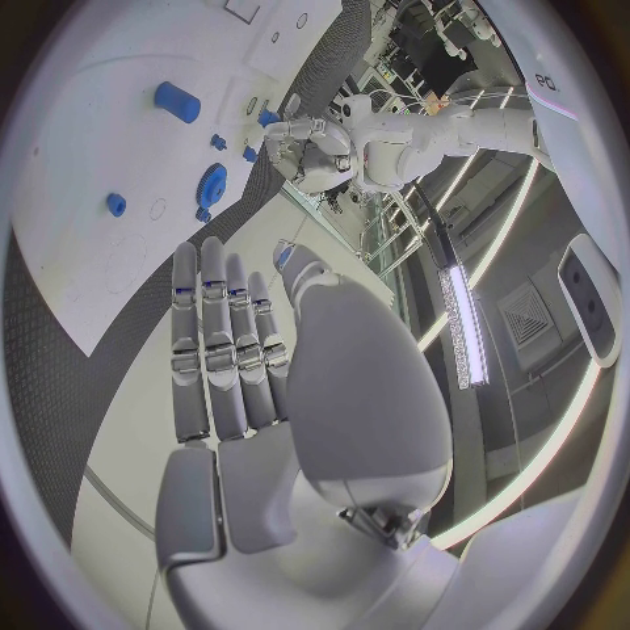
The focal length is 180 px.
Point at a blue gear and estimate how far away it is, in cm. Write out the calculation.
Position in the image: (210, 189)
Opposite edges: (201, 208), (222, 165)
Size in the image = sqrt((222 - 201)**2 + (208 - 165)**2) = 48 px
Real size ~ 6.1 cm
Distance from the camera = focal length * real size / size in the image = 180 * 6.1 / 48 = 22.9 cm
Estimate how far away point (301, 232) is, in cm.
128.1
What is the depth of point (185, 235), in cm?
25.1
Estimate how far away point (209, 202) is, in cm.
23.4
